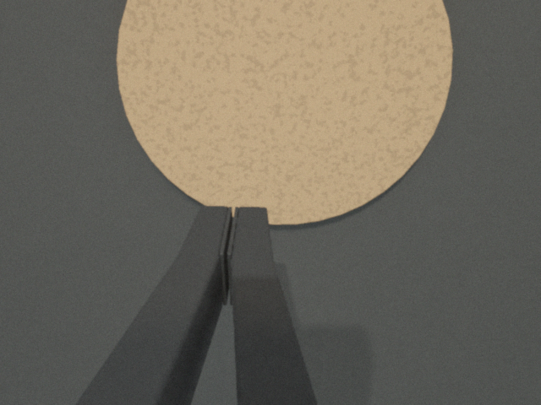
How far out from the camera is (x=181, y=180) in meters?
0.133

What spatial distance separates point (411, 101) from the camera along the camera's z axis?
0.376 feet

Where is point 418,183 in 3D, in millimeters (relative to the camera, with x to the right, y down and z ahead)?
(51, -7, 136)

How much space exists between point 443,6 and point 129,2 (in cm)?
8.0

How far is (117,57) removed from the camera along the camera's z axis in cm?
11.0

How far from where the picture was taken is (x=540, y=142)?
0.410ft

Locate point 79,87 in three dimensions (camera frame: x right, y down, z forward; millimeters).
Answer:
(-58, -35, 119)

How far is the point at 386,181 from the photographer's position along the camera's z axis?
0.430ft

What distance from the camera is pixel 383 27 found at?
103 mm

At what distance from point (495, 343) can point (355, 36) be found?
163mm

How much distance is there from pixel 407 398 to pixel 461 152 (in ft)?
0.514

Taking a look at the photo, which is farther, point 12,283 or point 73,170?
point 12,283

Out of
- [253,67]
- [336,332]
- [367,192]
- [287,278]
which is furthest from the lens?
[336,332]

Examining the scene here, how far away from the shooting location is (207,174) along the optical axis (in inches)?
5.18

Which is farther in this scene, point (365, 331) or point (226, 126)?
point (365, 331)

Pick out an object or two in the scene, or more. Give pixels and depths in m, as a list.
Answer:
- coaster (284, 97): 0.115 m

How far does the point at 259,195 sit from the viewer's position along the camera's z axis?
13.6 cm

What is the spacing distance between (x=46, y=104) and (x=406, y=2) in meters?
0.109
